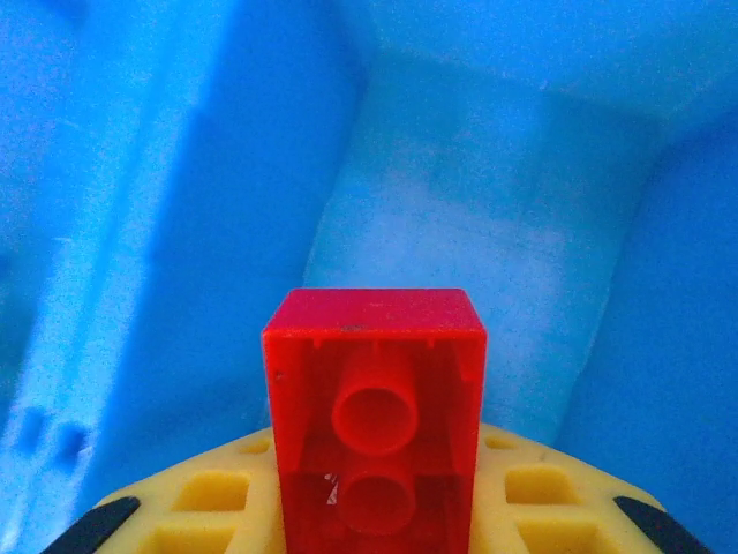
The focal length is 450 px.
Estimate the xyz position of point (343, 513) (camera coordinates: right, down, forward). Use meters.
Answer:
(-0.004, 0.034, 0.064)

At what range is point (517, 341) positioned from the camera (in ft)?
0.623

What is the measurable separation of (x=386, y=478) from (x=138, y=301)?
0.231 feet

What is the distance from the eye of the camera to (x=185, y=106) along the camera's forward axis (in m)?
0.098

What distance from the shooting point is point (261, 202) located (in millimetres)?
142

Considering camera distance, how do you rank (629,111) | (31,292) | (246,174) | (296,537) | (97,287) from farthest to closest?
(31,292) > (629,111) > (246,174) > (97,287) > (296,537)

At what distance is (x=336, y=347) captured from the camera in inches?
2.38

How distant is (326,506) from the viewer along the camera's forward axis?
0.066m

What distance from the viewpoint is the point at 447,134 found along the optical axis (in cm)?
19.6

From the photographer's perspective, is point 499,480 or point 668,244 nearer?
point 499,480

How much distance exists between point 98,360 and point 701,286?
0.526ft

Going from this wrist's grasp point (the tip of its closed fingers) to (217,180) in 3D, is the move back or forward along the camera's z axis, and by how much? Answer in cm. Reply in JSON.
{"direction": "forward", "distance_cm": 2.3}

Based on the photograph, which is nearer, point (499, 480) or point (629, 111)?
point (499, 480)

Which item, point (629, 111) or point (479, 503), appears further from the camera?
point (629, 111)

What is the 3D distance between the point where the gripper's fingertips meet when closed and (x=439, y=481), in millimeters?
30

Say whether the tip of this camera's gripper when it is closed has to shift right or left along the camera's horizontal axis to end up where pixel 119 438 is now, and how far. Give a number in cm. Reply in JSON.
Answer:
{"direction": "left", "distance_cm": 6.3}

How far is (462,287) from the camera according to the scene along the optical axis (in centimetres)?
19.4

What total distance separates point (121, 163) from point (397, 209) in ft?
0.394

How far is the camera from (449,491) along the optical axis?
0.065m

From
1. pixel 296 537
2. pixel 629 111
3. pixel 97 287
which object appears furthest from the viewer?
pixel 629 111

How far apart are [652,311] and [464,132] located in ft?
0.335

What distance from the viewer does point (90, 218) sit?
0.101 meters

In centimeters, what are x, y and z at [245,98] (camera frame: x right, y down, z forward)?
(-3.2, -4.6, 11.5)

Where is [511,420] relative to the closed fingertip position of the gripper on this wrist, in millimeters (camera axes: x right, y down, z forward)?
(58, 25, 96)

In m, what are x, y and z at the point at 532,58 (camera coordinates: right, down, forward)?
(0.064, -0.087, 0.178)

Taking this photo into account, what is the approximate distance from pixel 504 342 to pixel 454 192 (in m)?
0.068

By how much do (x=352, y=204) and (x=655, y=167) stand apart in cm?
12.6
